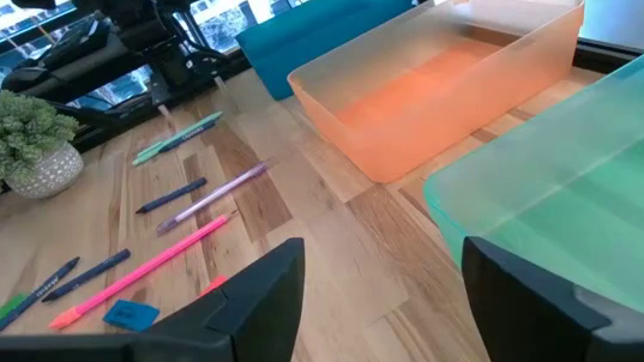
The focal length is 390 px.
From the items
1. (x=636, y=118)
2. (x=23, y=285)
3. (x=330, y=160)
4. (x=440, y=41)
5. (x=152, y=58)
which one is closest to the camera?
(x=636, y=118)

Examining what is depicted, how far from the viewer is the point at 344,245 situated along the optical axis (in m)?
0.312

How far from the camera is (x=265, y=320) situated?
72mm

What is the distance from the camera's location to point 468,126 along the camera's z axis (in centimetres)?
35.0

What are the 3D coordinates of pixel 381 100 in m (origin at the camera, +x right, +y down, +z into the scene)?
(0.073, -0.098, 0.467)

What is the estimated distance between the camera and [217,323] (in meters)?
0.062

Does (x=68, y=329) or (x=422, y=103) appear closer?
(x=422, y=103)

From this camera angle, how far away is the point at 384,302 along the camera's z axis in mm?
259

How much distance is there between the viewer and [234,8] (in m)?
3.550

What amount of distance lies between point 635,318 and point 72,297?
450mm

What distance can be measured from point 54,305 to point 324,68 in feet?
1.215

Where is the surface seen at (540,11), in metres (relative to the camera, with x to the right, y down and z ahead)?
(0.226, -0.176, 0.386)

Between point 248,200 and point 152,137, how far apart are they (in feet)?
1.027

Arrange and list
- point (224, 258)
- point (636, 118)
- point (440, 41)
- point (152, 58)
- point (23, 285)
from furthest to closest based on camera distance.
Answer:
point (152, 58) → point (440, 41) → point (23, 285) → point (224, 258) → point (636, 118)

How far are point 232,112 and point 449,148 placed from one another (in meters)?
0.364

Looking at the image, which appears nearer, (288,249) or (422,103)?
(288,249)

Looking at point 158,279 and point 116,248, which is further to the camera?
point 116,248

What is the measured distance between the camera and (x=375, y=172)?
0.342 meters

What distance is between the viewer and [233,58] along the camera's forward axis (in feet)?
2.485

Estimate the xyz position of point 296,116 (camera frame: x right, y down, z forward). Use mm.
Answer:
(-32, -84, 514)

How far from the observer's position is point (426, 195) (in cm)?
22.8

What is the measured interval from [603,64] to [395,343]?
0.328m

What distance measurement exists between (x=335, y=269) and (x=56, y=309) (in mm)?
280
